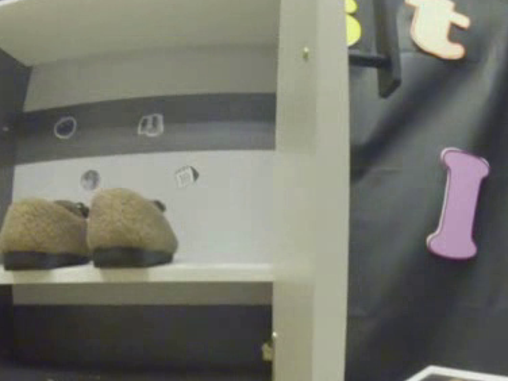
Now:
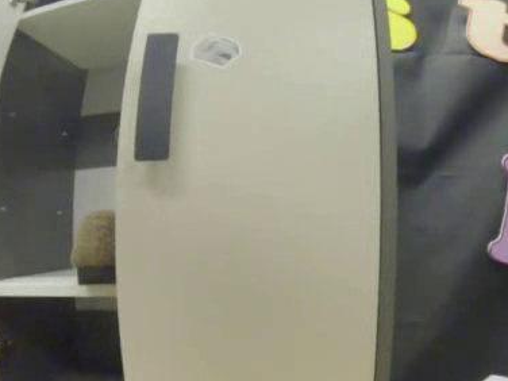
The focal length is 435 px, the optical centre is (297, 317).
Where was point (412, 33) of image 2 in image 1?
[358, 31]
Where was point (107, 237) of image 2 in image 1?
[31, 222]
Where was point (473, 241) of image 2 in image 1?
[412, 234]
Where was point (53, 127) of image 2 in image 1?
out of view
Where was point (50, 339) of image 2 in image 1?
out of view
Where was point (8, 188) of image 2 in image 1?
out of view
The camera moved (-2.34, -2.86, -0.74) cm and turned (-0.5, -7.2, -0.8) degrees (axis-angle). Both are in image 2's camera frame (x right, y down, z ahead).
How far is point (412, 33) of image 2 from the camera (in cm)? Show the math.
In image 1: (358, 31)
Lens distortion: too large to triangulate
Depth by eye: about 106.7 cm
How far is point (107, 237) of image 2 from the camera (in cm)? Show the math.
In image 1: (31, 222)
Lens distortion: too large to triangulate
Depth by eye: about 50.0 cm
